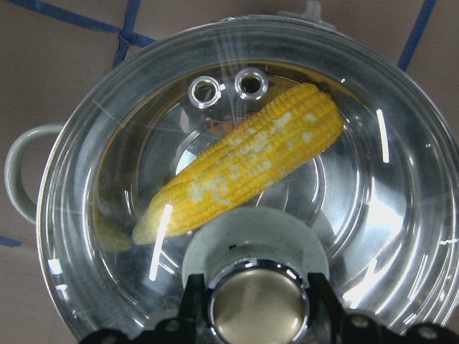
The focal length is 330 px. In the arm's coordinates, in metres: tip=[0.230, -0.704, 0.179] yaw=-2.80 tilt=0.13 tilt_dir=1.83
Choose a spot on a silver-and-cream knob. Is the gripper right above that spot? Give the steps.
Silver-and-cream knob: at (258, 304)
Going straight down, the gripper lands at: (256, 294)
Gap right in the image ≈ 0.000 m
Gap up in the image ≈ 0.009 m, after correcting for the viewing angle (in raw pixels, the point is below the landing spot)
Image right, in the arm's axes = (cos(yaw), sin(yaw)) = (cos(-2.80), sin(-2.80)) = (-0.942, -0.335)
Image up, in the arm's axes = (-sin(yaw), cos(yaw)) = (0.335, -0.942)
Move = gap right * image right + gap up * image up = 0.000 * (-0.942, -0.335) + 0.009 * (0.335, -0.942) = (0.003, -0.008) m
New position = tip + move = (0.230, -0.704) + (0.003, -0.008) = (0.233, -0.712) m
Distance to move = sqrt(0.003^2 + (-0.008)^2) = 0.009 m
Lined up (within 0.02 m)? 0.009 < 0.02, so yes
